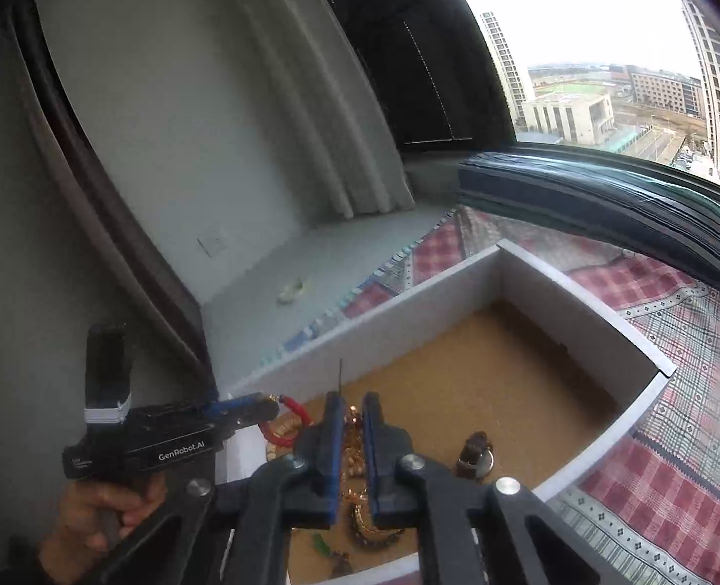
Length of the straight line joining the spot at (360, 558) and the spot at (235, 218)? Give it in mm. 1013
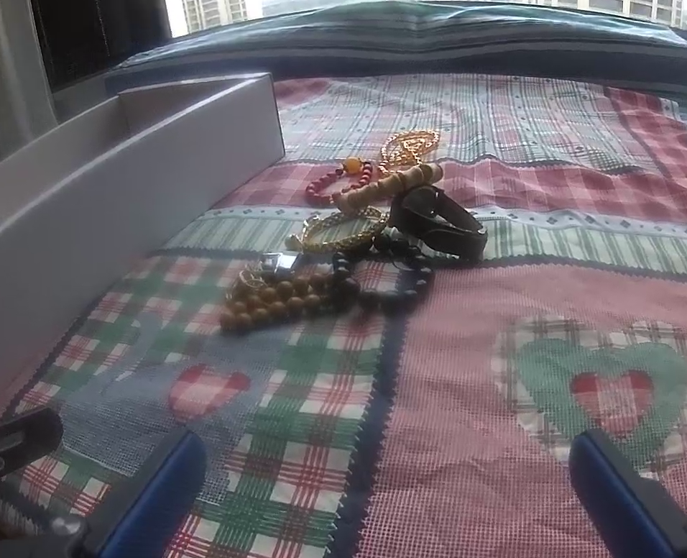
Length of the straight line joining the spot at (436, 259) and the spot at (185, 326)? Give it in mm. 176
